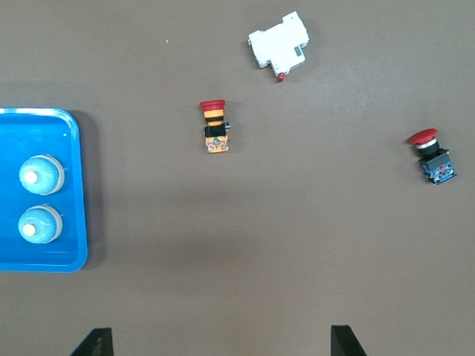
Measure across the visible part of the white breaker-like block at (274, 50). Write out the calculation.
Real size ≈ 7.8 cm
Edge pixels: (256, 60), (307, 34)
Apparent size = √((307 - 256)² + (60 - 34)²) = 57 px
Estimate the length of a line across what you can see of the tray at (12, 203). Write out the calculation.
Real size ≈ 26.4 cm
Edge pixels: (12, 108), (12, 270)
Apparent size = 270 - 108 = 162 px
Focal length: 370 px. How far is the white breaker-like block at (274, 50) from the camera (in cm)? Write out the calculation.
Distance = focal length × real size / apparent size = 370 × 7.8 / 57 = 50.6 cm
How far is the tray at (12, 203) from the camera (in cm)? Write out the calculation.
Distance = focal length × real size / apparent size = 370 × 26.4 / 162 = 60.3 cm
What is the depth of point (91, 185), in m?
0.61
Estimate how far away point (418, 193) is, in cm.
57.6
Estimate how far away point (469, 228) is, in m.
0.58
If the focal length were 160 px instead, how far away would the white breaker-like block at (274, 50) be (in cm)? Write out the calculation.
Distance = focal length × real size / apparent size = 160 × 7.8 / 57 = 21.9 cm
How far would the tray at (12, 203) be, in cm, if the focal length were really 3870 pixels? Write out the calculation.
Distance = focal length × real size / apparent size = 3870 × 26.4 / 162 = 630.7 cm
